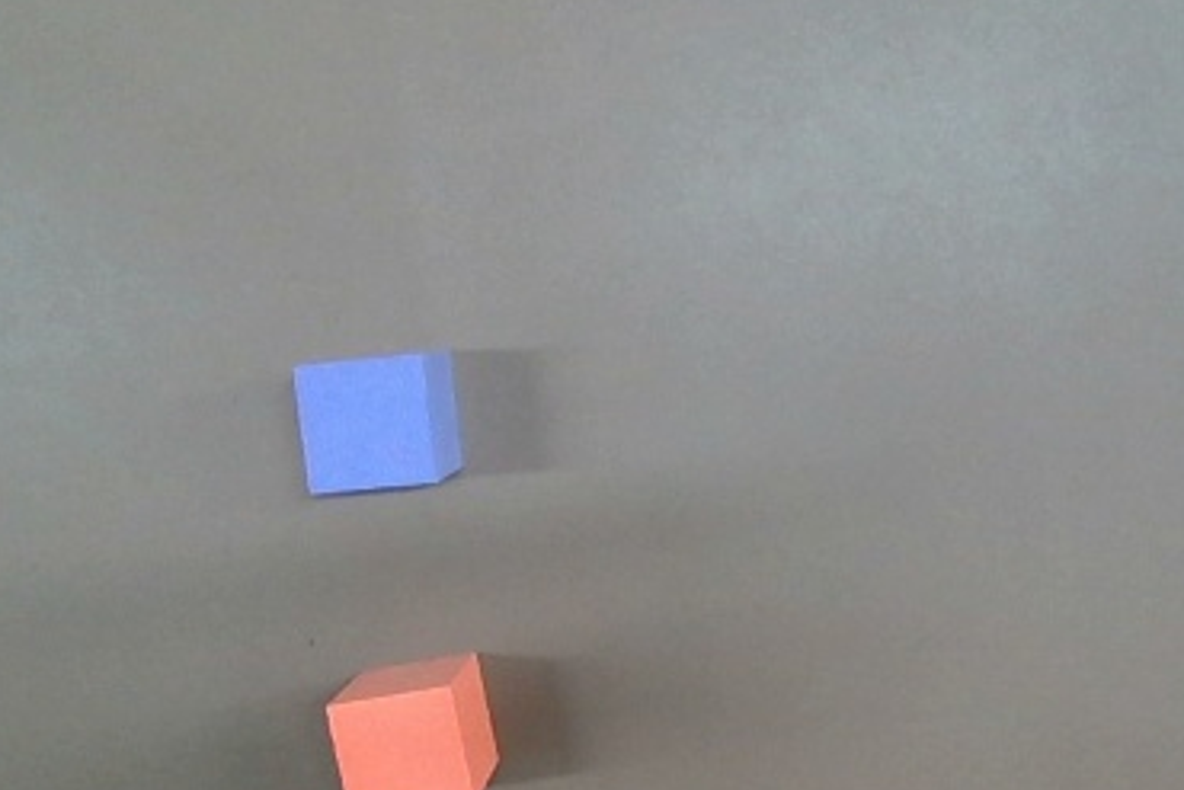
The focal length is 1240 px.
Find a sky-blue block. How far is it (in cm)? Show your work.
Position in the image: (376, 420)
Endpoints: (303, 431), (455, 415)
Size in pixels = sqrt((455 - 303)^2 + (431 - 415)^2) = 153 px
Real size: about 7.0 cm
Distance = focal length * real size / size in pixels = 1240 * 7.0 / 153 = 56.7 cm
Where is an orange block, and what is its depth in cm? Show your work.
Position in the image: (414, 727)
Endpoints: (337, 752), (491, 725)
Size in pixels = sqrt((491 - 337)^2 + (752 - 725)^2) = 156 px
Real size: about 7.6 cm
Distance = focal length * real size / size in pixels = 1240 * 7.6 / 156 = 60.4 cm
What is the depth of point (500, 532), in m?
0.640
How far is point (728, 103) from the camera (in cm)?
60.6
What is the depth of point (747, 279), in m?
0.618
